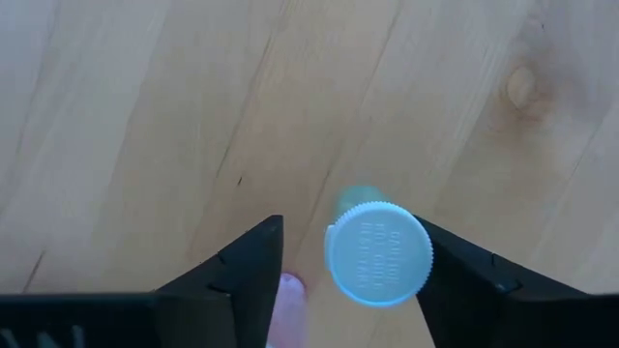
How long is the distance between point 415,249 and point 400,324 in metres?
0.089

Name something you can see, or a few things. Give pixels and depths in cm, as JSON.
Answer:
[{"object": "pale green cap", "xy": [379, 253], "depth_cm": 7.4}]

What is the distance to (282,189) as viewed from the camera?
5.60 inches

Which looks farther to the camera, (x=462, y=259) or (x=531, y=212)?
(x=531, y=212)

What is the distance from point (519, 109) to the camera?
0.427 feet

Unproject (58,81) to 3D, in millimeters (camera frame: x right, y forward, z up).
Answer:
(-119, 146, 45)

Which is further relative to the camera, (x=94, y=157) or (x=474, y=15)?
(x=94, y=157)

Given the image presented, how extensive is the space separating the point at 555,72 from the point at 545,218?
6.2 centimetres

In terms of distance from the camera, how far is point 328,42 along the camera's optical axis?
13.4 centimetres

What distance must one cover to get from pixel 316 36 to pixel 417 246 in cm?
10.0

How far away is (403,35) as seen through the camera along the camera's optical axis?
131 mm

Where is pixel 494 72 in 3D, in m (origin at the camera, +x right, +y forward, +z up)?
(0.076, 0.129, 0.044)

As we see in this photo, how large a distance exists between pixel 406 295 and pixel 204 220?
0.340ft

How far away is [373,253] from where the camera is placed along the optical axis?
0.243 feet

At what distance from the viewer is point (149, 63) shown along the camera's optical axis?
5.55 inches

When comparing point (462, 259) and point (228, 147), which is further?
point (228, 147)

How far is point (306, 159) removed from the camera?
140mm

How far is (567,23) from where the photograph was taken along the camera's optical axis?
0.125m
